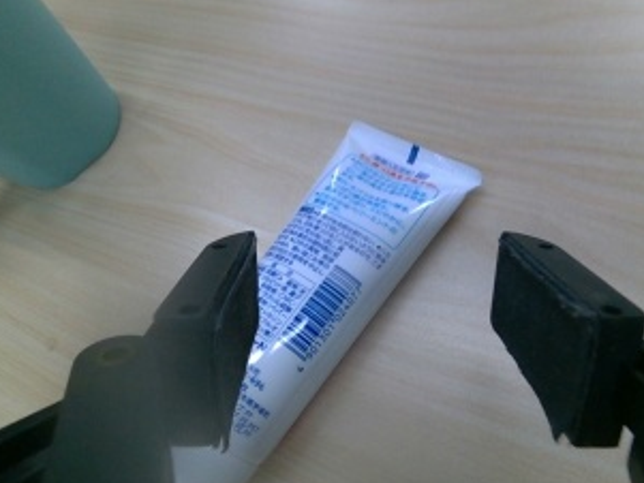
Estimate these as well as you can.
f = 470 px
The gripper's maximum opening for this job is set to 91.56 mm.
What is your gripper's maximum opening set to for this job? It is set to 91.56 mm.
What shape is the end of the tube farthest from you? It is flat and straight-edged, like a pressed seam.
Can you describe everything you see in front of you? A white squeeze tube with blue printing and a barcode lies on a light wood-grain surface, between two dark gripper fingers. Part of a smooth teal object with a rounded end shows in the upper left corner.
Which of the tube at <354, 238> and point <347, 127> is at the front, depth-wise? the tube at <354, 238>
